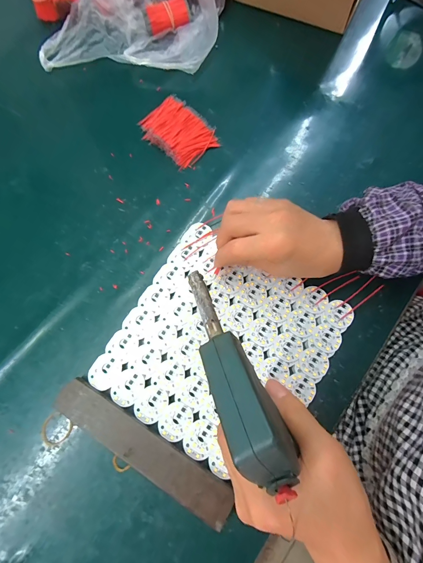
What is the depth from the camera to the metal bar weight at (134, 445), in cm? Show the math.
Edges: (63, 388), (230, 513)
True size across the view ≈ 21.0 cm
Apparent size = sqrt((230 - 63)^2 + (513 - 388)^2) = 209 px
Focal length ≈ 280 px
Depth = focal length * true size / apparent size = 280 * 21.0 / 209 = 28.1 cm
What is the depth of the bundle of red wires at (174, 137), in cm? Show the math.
Edges: (152, 110), (202, 155)
True size across the view ≈ 9.3 cm
Apparent size = sqrt((202 - 152)^2 + (155 - 110)^2) = 67 px
Depth = focal length * true size / apparent size = 280 * 9.3 / 67 = 38.9 cm
